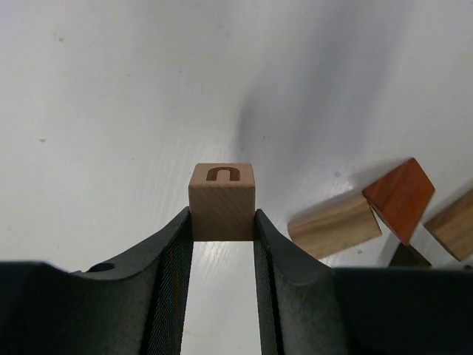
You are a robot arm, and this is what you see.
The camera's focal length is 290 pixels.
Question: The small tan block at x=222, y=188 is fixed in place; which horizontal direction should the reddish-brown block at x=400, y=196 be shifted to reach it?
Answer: left

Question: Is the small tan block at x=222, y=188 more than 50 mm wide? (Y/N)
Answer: N

